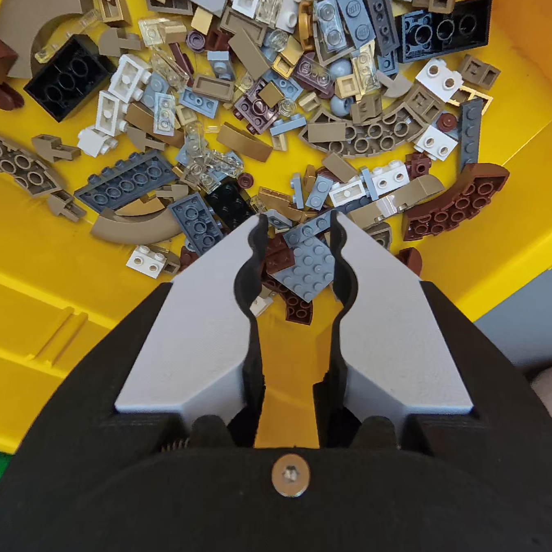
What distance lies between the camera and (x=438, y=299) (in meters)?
0.086

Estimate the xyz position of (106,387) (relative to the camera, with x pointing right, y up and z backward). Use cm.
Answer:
(-3.4, -2.2, -7.3)

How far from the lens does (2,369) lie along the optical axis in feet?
0.414

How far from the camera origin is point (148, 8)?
0.113 metres

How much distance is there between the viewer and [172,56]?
0.413ft

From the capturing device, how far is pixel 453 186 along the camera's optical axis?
149 mm

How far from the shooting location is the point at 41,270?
0.151 metres

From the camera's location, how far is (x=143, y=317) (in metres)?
0.088

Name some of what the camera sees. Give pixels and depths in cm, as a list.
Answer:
- grey studded plate (308,268): 17.8 cm

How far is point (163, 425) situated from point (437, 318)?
6.5 centimetres

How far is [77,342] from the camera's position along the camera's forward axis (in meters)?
0.144

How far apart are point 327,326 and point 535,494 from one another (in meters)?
0.165

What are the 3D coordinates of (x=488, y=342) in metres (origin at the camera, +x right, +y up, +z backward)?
(0.049, -0.015, -0.074)

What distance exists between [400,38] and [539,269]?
0.354 ft

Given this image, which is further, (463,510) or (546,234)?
(546,234)

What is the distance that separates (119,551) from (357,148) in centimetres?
14.3
